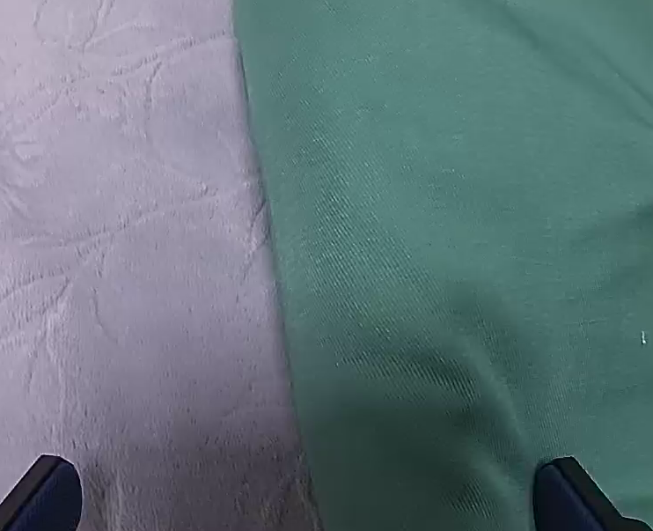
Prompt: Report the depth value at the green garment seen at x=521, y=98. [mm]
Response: ~139 mm

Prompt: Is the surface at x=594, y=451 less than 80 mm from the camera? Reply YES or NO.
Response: NO

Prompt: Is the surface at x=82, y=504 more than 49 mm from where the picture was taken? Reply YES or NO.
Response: YES

